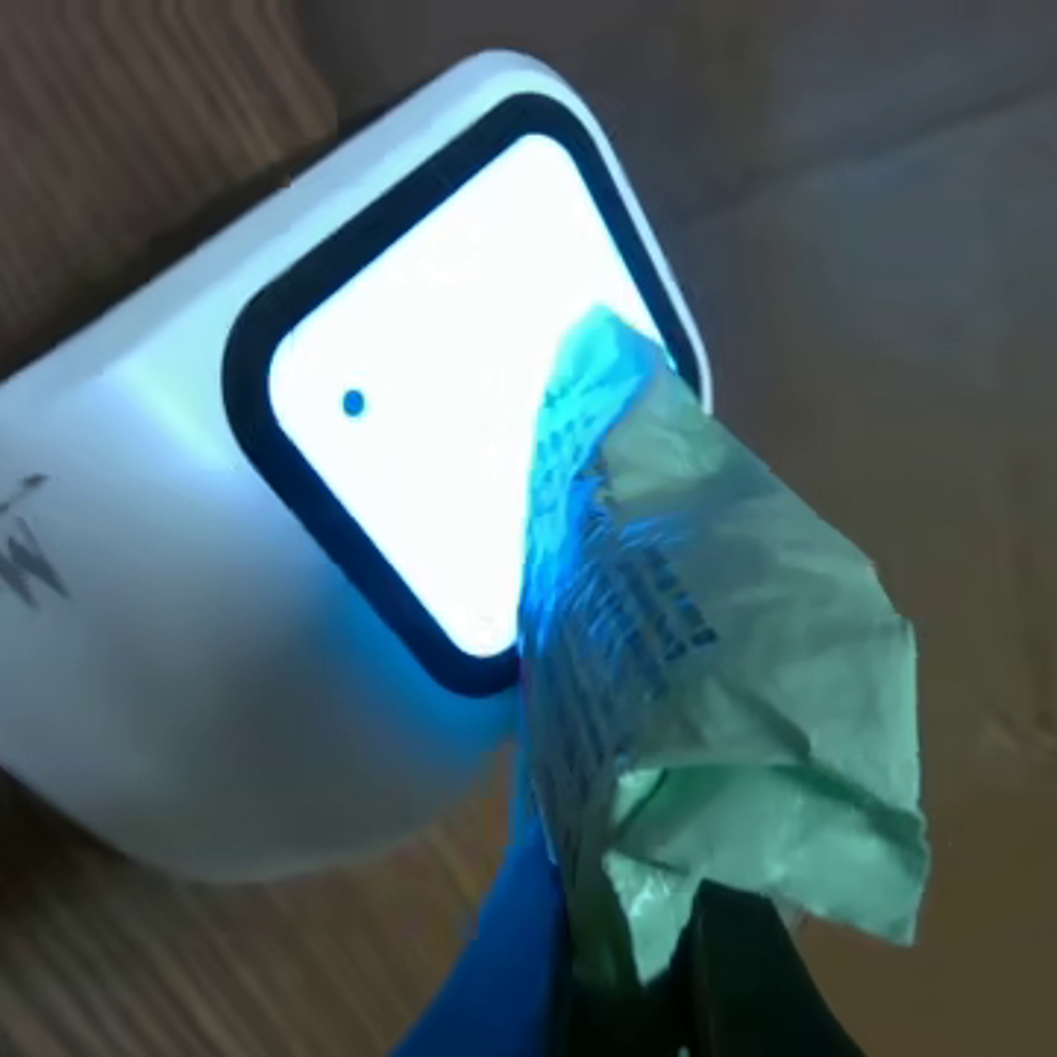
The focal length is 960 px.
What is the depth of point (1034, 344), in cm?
19.9
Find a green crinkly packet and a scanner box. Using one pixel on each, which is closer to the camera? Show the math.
Green crinkly packet: pixel (738, 691), depth ~ 7.8 cm
Scanner box: pixel (168, 662), depth ~ 12.4 cm
Comparison: 7.8 < 12.4
Answer: green crinkly packet
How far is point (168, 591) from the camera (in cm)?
12.0
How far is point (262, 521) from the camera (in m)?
0.121
